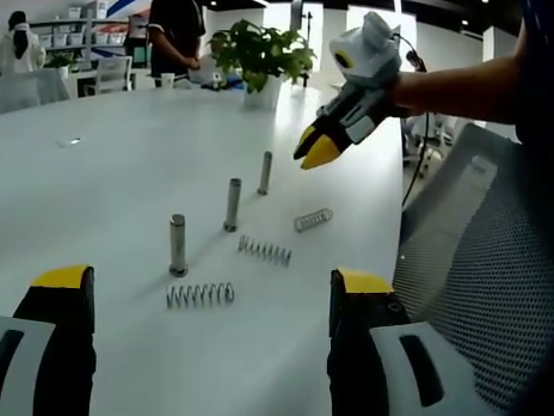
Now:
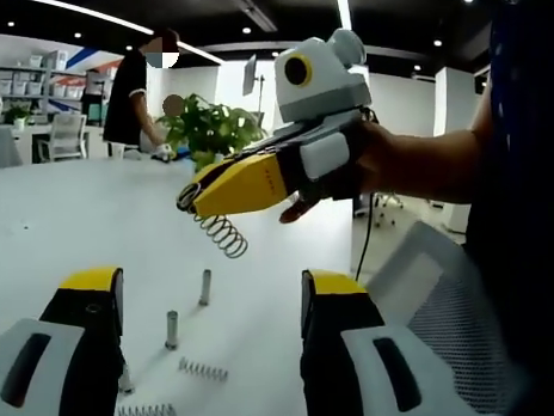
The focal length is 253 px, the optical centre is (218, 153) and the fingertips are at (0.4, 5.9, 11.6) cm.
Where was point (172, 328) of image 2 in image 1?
[234, 201]
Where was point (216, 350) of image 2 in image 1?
[278, 233]
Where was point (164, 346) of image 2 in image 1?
[222, 227]
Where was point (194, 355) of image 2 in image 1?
[254, 235]
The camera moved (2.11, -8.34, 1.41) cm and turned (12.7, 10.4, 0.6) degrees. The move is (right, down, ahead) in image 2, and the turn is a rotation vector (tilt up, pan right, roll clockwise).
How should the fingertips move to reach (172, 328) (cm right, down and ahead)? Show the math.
Match in image 1: (234, 201)
Lens distortion: too large to triangulate
Depth by eye: about 21.7 cm
Right of the camera: about -4.8 cm
Down from the camera: about 18.2 cm
Offset = (right, down, depth) - fingertips = (-4.8, 18.2, 21.7) - (0.4, 5.9, 11.6) = (-5.2, 12.3, 10.1) cm
Between the fingers? no
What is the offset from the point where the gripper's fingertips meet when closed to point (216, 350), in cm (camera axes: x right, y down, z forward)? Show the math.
Match in image 1: (278, 233)
Lens distortion: too large to triangulate
Depth by eye: about 22.6 cm
Right of the camera: about -0.2 cm
Down from the camera: about 22.5 cm
Offset = (right, down, depth) - fingertips = (-0.2, 22.5, 22.6) - (0.4, 5.9, 11.6) = (-0.6, 16.6, 11.0) cm
Between the fingers? no
